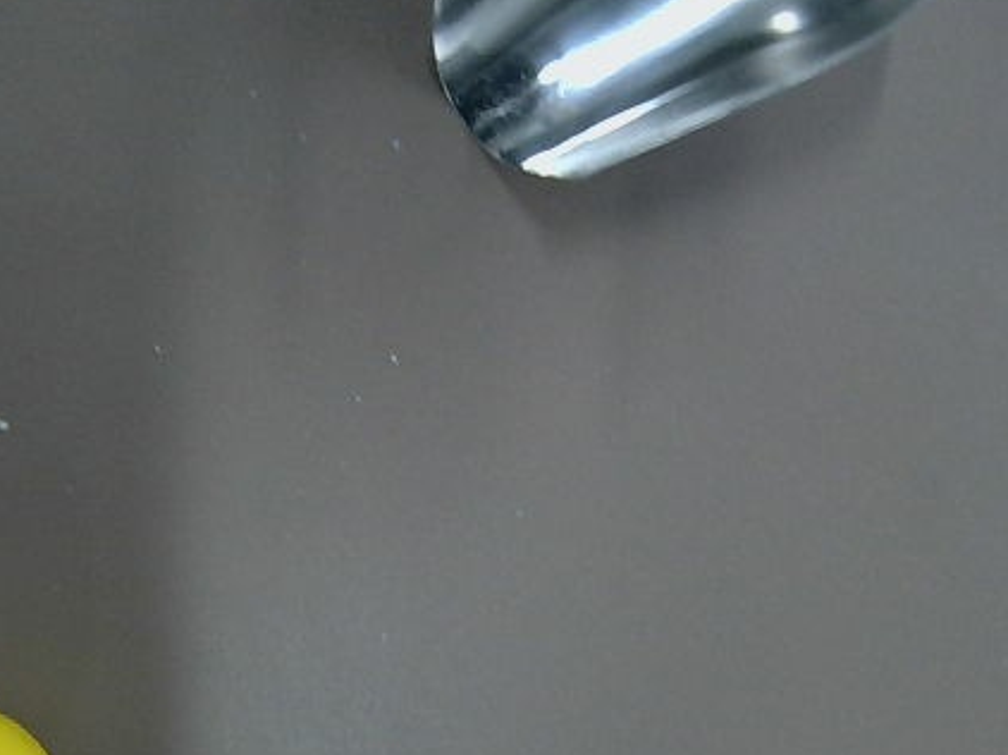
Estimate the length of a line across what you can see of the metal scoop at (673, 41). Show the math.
Physical size ~ 11.6 cm
Endpoints: (433, 41), (868, 41)
Size in the image = 868 - 433 = 435 px
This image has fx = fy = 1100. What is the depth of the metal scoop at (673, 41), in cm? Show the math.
Distance from the camera = focal length * physical size / size in the image = 1100 * 11.6 / 435 = 29.3 cm
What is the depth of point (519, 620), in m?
0.346
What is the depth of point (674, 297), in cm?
33.4
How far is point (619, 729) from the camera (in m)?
0.352
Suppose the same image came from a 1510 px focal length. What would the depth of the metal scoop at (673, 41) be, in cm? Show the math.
Distance from the camera = focal length * physical size / size in the image = 1510 * 11.6 / 435 = 40.3 cm
